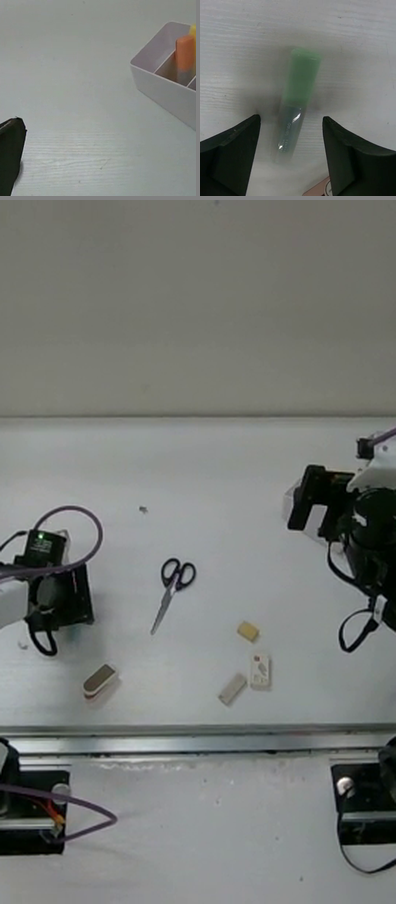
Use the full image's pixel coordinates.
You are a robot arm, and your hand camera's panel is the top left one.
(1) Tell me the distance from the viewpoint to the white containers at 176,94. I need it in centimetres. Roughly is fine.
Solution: Roughly 38 centimetres.
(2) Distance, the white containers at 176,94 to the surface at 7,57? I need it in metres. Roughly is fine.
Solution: roughly 0.33 metres
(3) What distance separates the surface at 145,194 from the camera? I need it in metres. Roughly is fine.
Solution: It's 0.41 metres away.
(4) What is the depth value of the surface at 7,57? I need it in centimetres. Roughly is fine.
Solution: About 56 centimetres from the camera.
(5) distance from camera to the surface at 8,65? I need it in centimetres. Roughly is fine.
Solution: Somewhere near 55 centimetres.
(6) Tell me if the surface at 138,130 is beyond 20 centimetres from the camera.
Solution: Yes.
